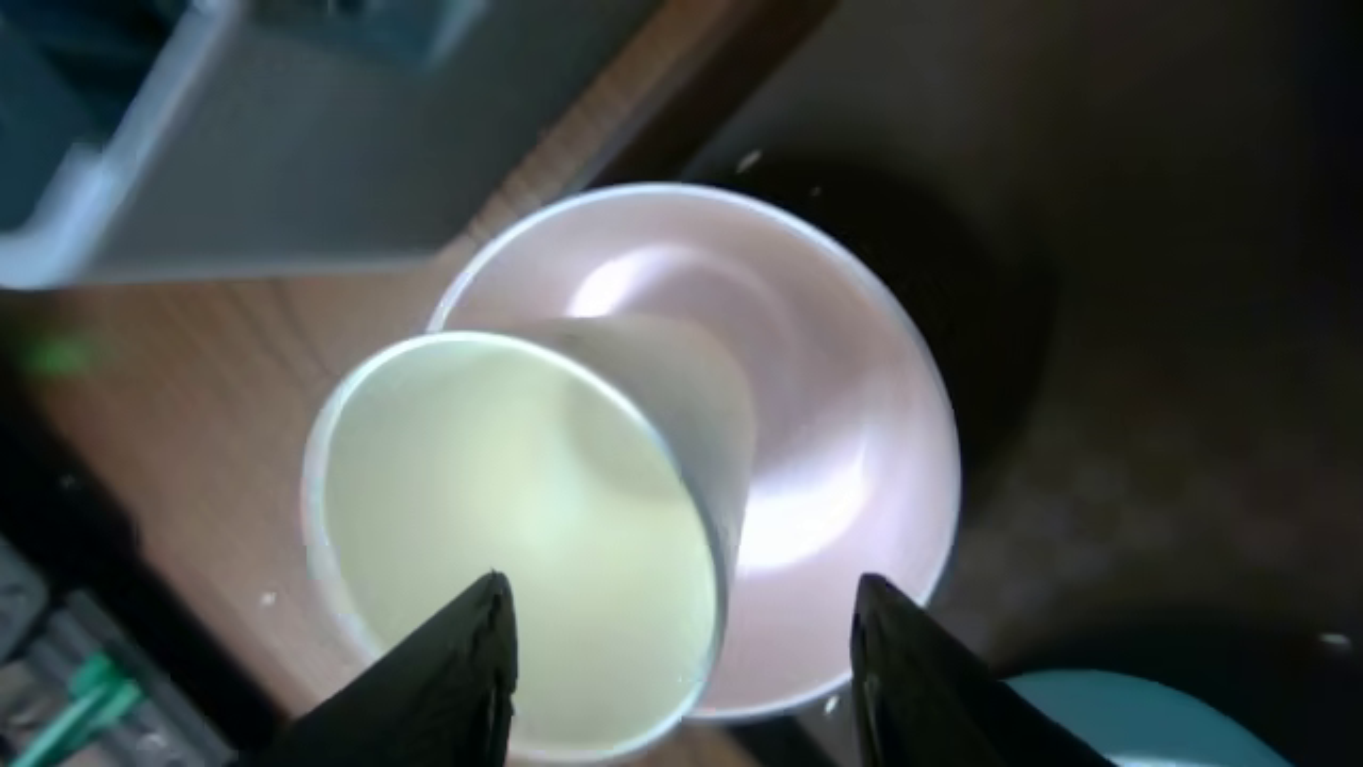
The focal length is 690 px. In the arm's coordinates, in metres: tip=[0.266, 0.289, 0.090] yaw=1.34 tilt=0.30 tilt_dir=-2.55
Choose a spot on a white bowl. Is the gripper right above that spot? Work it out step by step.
White bowl: at (831, 469)
Where the gripper would land: (751, 447)
Offset right in the image ≈ 0.020 m
Offset up in the image ≈ -0.002 m
Image right, in the arm's axes = (cos(yaw), sin(yaw)) = (cos(1.34), sin(1.34)) = (0.229, 0.973)
Image up, in the arm's axes = (-sin(yaw), cos(yaw)) = (-0.973, 0.229)
Move = offset right × image right + offset up × image up = 0.020 × (0.229, 0.973) + (-0.002) × (-0.973, 0.229) = (0.007, 0.019) m
Goal = tip + move = (0.266, 0.289) + (0.007, 0.019) = (0.273, 0.308) m
Distance to move = √(0.007² + 0.019²) = 0.02025 m
Lined up (within 0.02 m)? 0.02025 ≥ 0.02, so no
